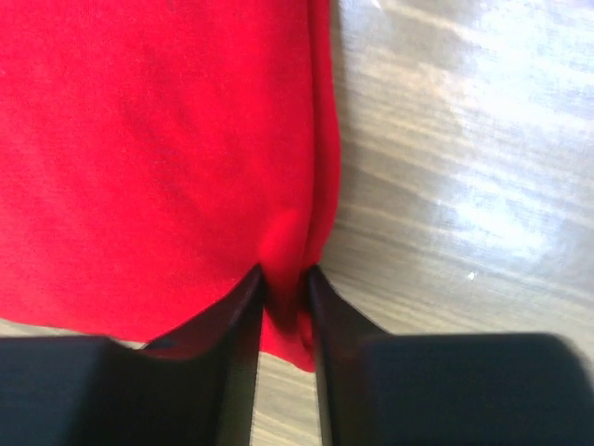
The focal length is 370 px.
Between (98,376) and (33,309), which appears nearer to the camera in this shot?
(98,376)

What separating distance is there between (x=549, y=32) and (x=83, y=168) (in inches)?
6.11

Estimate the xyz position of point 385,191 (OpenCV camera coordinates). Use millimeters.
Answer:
(30, -12, 127)

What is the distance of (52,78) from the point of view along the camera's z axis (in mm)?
122

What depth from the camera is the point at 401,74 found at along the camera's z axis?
10.8cm

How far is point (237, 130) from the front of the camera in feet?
0.400

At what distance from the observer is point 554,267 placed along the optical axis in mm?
125

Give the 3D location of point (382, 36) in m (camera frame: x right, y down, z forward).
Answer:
(0.024, -0.054, 0.105)

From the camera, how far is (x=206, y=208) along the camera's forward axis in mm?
138

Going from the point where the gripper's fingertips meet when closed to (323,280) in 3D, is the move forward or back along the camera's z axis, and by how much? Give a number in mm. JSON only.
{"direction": "back", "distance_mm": 23}

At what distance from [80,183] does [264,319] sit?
0.300 ft

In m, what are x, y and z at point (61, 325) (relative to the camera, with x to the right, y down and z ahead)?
(-0.119, 0.050, 0.181)

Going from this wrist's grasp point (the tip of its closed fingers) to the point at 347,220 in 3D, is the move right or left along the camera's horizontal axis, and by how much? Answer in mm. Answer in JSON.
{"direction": "right", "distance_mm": 23}

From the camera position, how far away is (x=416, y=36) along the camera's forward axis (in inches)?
4.04

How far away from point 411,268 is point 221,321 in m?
0.080

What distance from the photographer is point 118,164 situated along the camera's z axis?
0.134 meters

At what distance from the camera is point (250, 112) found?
0.118 m

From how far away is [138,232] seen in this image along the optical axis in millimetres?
148

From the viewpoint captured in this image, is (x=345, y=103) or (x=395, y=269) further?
(x=395, y=269)

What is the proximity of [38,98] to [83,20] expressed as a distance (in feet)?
0.111

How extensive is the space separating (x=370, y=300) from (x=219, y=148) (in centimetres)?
8.5

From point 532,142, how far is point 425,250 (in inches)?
1.91

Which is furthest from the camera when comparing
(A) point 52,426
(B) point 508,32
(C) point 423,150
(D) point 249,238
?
(D) point 249,238

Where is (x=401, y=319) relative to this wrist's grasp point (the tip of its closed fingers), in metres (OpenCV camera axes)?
(0.048, 0.020, 0.003)

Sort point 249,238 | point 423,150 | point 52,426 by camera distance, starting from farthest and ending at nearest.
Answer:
point 249,238, point 423,150, point 52,426

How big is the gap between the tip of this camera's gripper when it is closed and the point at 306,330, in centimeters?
2.5
